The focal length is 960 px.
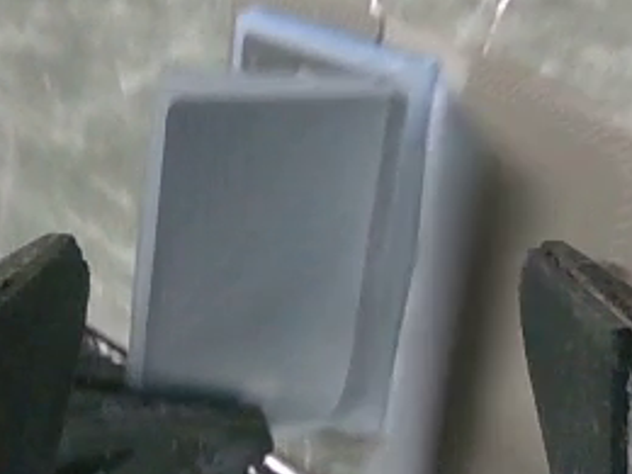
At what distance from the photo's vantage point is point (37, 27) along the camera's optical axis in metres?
0.326

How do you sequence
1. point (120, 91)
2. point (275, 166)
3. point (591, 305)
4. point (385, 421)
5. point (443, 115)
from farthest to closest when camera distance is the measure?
1. point (120, 91)
2. point (385, 421)
3. point (443, 115)
4. point (275, 166)
5. point (591, 305)

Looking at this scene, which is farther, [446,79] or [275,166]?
[446,79]

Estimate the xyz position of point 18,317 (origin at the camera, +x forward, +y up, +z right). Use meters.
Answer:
(0.118, -0.010, -0.036)

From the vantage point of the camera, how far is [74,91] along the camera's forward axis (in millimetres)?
322

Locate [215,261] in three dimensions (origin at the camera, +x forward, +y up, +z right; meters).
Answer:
(0.207, -0.005, -0.021)

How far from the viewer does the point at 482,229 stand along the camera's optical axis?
0.786 feet

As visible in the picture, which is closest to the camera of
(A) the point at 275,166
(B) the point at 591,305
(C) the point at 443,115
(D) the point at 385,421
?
(B) the point at 591,305

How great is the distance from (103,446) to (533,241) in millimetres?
109

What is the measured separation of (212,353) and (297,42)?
0.090 m

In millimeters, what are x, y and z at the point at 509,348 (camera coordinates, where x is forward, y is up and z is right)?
(242, -28, 48)

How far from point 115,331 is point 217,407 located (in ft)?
0.409

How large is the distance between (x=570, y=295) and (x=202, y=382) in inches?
4.74

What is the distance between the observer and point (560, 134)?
0.723 feet

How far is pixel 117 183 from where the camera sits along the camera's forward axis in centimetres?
31.9

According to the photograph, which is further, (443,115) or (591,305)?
(443,115)

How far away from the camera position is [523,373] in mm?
241

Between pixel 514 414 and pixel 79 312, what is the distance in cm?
13.9

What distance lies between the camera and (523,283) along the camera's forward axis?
0.434ft

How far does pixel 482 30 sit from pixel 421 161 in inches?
1.37

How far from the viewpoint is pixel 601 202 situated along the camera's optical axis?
21.8cm

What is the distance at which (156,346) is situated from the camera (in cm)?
20.8

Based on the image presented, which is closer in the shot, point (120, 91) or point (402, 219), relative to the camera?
point (402, 219)
